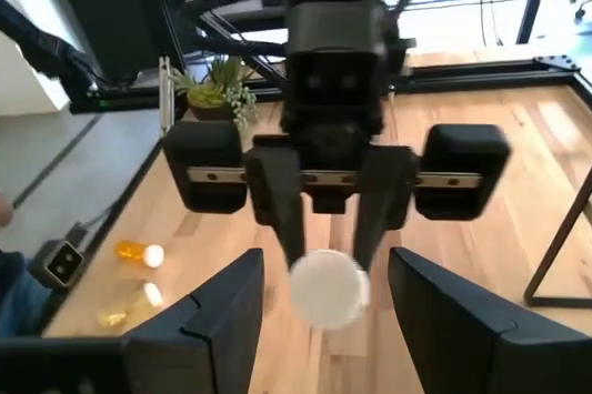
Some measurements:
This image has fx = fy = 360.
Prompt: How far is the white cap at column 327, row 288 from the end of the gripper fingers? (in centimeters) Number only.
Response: 2

